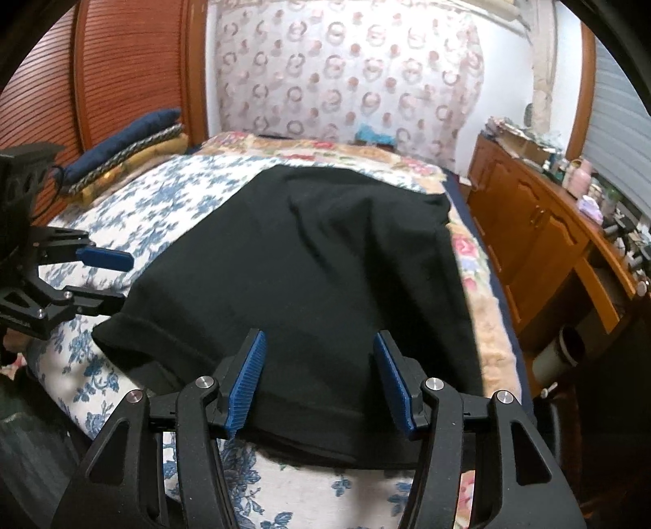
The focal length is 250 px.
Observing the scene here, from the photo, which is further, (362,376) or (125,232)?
(125,232)

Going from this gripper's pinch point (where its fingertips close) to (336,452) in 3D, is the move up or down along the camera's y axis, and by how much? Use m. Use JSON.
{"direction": "down", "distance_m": 0.053}

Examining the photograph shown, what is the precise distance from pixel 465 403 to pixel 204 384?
0.283 feet

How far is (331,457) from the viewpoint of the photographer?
98 mm

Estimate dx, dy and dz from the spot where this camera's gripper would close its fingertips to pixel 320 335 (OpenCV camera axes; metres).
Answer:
(0.000, 0.001, 0.013)

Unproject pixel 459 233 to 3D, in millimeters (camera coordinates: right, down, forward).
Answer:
(486, -125, 766)

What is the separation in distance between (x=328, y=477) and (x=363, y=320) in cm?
9.8

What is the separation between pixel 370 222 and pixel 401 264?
0.167 feet

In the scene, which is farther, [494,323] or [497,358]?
[494,323]

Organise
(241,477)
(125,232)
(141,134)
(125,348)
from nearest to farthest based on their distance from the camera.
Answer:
(241,477) → (125,348) → (125,232) → (141,134)

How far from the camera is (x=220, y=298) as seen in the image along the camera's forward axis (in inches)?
6.07

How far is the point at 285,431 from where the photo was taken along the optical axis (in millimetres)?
104

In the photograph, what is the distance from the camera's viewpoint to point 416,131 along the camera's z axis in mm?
1684

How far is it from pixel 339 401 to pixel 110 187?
49.0cm

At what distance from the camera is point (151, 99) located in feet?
2.675

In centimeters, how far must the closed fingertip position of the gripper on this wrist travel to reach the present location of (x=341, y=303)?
4.0

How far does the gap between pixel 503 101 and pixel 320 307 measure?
2346mm

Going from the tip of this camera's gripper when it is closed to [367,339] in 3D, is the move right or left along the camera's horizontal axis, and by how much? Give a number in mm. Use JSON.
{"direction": "right", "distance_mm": 27}

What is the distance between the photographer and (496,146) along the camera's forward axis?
1279 millimetres

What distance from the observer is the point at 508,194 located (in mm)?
1161

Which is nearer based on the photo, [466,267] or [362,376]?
[362,376]

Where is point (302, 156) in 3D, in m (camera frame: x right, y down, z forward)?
(-0.085, -0.582, 1.197)

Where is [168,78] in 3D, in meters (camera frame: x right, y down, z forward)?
(-0.786, -1.001, 0.844)

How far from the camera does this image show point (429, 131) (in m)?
1.649

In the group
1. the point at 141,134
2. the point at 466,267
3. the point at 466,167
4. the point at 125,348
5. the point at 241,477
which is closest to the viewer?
the point at 241,477

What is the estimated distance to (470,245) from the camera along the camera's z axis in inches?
28.46

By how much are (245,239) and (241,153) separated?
3.935 ft
